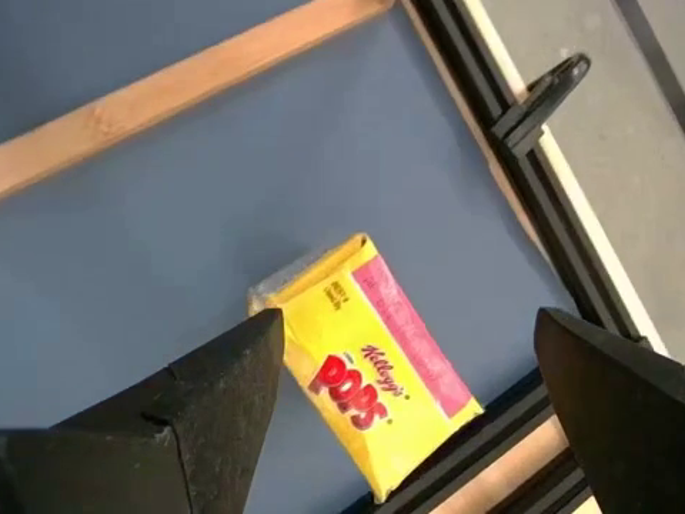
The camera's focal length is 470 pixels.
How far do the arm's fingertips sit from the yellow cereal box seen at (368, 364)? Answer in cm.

3.3

